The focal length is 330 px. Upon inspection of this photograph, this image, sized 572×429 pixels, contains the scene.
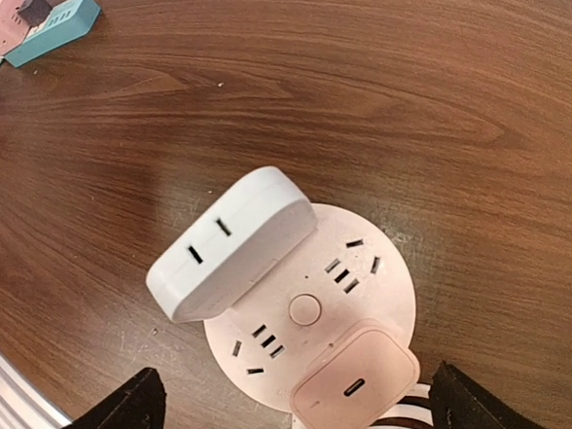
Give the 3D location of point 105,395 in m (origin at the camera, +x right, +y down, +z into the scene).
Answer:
(-0.125, 0.124, 0.180)

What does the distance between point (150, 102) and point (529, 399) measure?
32.8 cm

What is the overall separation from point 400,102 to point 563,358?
0.623 ft

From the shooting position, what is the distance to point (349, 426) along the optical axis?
0.090 metres

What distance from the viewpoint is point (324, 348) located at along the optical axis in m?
0.138

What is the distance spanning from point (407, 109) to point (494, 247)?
9.9cm

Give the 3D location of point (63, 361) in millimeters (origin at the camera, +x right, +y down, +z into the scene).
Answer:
(-168, 110, 193)

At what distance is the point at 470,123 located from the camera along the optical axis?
0.591 feet

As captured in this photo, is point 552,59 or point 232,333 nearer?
point 232,333

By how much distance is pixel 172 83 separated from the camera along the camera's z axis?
0.767 feet

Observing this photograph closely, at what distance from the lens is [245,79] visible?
22.0 centimetres

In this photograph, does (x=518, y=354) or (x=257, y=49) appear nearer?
(x=518, y=354)

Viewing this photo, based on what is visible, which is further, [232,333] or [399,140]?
[399,140]

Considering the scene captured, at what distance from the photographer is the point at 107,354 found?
18.7 cm

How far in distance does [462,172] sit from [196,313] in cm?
16.1

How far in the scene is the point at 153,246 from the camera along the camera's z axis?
0.200 meters

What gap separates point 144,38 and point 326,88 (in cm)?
18.7

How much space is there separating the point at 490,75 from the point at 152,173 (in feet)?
0.808

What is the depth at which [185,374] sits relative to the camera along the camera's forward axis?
0.574 ft

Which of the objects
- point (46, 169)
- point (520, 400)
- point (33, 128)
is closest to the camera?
point (520, 400)

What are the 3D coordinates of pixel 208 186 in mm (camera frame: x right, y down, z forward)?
(-48, -18, 203)

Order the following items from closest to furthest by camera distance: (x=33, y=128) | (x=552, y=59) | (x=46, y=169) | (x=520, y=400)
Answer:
(x=520, y=400), (x=552, y=59), (x=46, y=169), (x=33, y=128)

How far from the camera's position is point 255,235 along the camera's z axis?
3.98 inches
